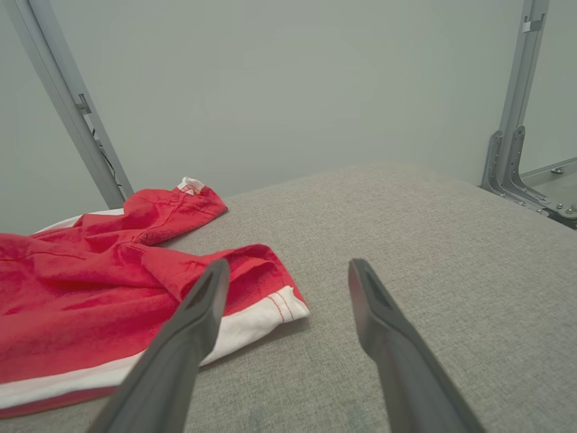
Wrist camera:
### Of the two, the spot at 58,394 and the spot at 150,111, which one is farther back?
the spot at 150,111

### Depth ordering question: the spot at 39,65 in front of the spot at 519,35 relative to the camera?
yes

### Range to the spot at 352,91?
68.6 cm

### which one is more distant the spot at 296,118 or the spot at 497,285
the spot at 296,118

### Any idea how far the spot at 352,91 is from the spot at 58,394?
70.9 cm

